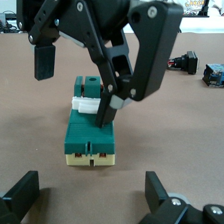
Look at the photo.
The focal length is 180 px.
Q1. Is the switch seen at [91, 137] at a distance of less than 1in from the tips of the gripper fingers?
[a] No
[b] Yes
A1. a

